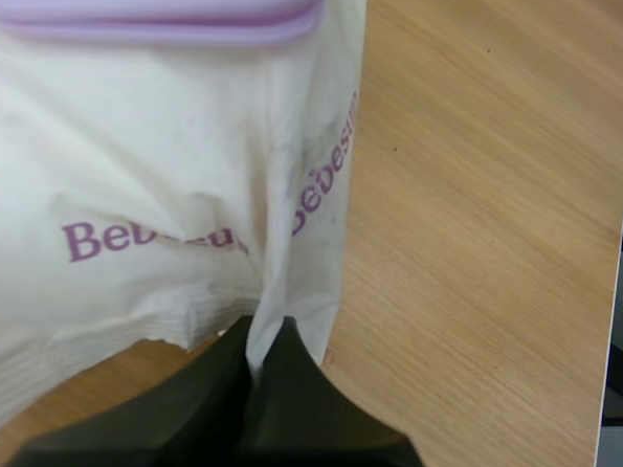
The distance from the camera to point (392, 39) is 25.3 cm.
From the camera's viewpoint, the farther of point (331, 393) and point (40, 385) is point (40, 385).
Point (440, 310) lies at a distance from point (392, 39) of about 17.4 cm.
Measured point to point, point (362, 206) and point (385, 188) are 1.8 cm apart.
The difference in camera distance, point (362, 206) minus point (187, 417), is 12.1 cm.
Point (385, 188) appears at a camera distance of 19.6 cm.
